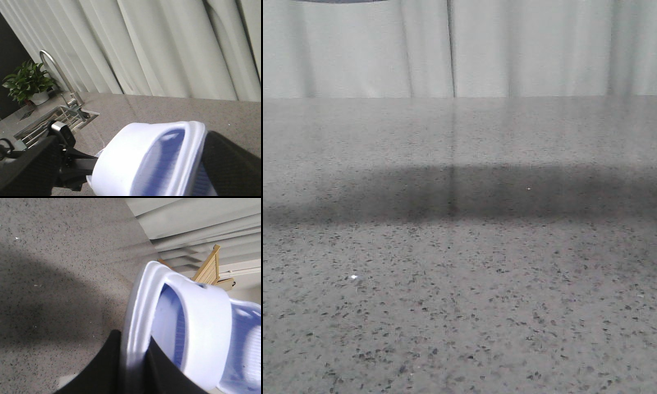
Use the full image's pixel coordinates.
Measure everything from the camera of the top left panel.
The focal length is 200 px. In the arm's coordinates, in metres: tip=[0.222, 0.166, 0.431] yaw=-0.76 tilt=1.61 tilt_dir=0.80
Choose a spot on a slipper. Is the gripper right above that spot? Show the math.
Slipper: at (122, 171)
Going straight down, the gripper lands at: (147, 176)
Offset right in the image ≈ -0.017 m
Offset up in the image ≈ 0.012 m
Image right, in the arm's axes = (cos(yaw), sin(yaw)) = (cos(-0.76), sin(-0.76)) = (0.725, -0.689)
Image up, in the arm's axes = (-sin(yaw), cos(yaw)) = (0.689, 0.725)
Move = offset right · image right + offset up · image up = -0.017 · (0.725, -0.689) + 0.012 · (0.689, 0.725) = (-0.004, 0.020) m
Target = tip + move = (0.222, 0.166) + (-0.004, 0.020) = (0.218, 0.186) m
Length of the move = √((-0.004)² + 0.020²) = 0.02040 m
Lined up (within 0.02 m)? 0.02040 ≥ 0.02, so no
